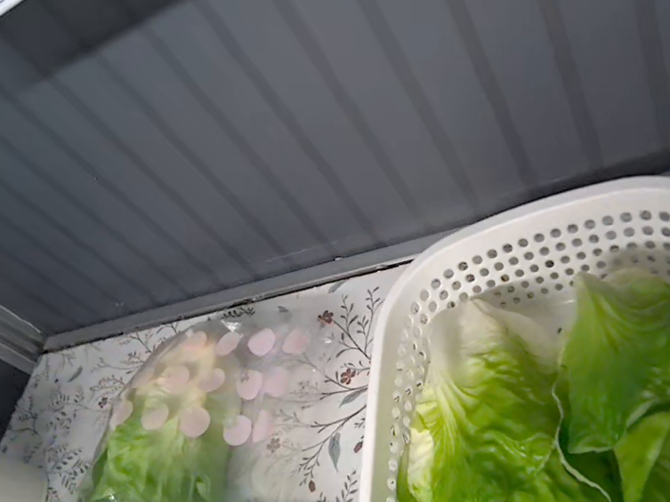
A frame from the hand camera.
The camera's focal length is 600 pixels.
Nearer to camera: the spot at pixel (504,219), or the spot at pixel (611,374)?
the spot at pixel (611,374)
Nearer to camera: the spot at pixel (389,448), or the spot at pixel (499,118)?
the spot at pixel (389,448)
Nearer to camera: the spot at pixel (190,455), or the spot at pixel (534,241)?
the spot at pixel (534,241)
